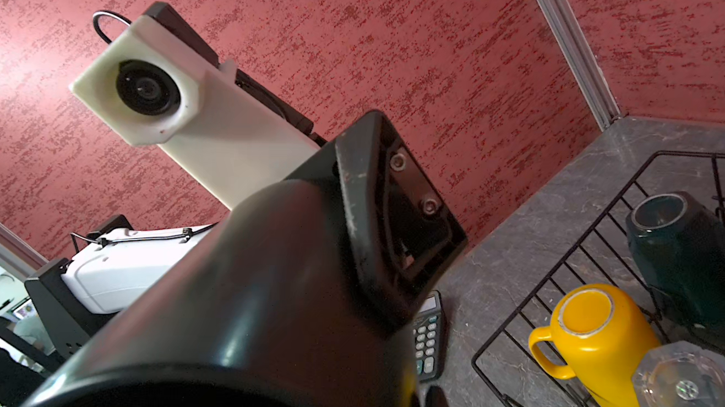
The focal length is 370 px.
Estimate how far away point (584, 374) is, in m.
0.336
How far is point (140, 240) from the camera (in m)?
0.325
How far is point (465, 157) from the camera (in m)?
0.785
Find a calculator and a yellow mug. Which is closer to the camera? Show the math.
Calculator: at (430, 323), depth ≈ 64.2 cm
Yellow mug: at (599, 333), depth ≈ 32.0 cm
Comparison: 32.0 < 64.2
Closer to the camera: yellow mug
